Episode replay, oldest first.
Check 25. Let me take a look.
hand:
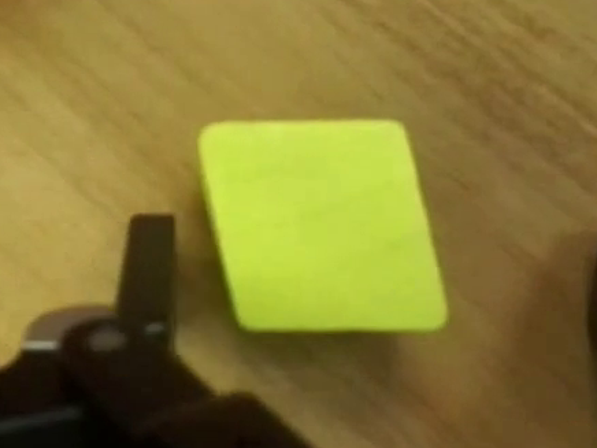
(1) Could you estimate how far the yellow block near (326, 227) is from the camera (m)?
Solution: 0.133 m
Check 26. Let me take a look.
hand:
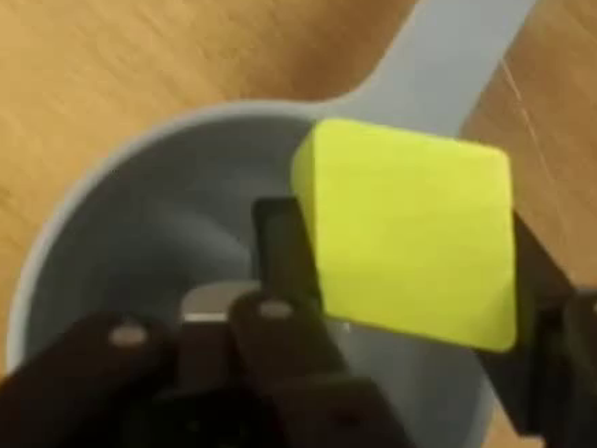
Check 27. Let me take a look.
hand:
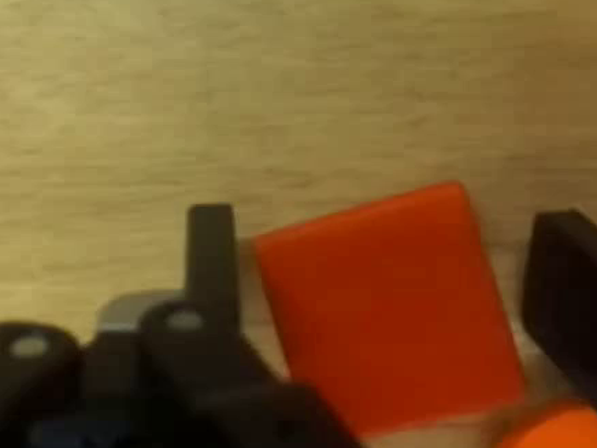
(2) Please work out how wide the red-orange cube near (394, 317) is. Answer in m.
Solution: 0.032 m
